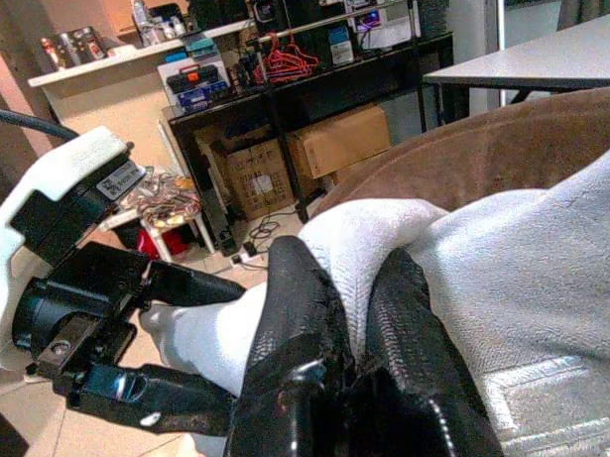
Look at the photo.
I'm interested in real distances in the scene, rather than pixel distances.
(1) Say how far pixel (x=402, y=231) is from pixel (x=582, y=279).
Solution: Best guess: 37 millimetres.
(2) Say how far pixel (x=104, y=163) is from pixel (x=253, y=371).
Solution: Best guess: 113 millimetres.
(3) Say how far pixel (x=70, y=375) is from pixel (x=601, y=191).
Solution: Best guess: 161 millimetres.
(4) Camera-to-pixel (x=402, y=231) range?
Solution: It's 89 millimetres away.
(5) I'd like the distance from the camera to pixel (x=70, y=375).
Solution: It's roughly 139 millimetres from the lens.
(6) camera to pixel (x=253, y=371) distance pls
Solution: 61 millimetres from the camera.
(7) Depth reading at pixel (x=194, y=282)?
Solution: It's about 214 millimetres away.
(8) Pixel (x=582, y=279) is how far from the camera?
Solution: 81 millimetres or so.
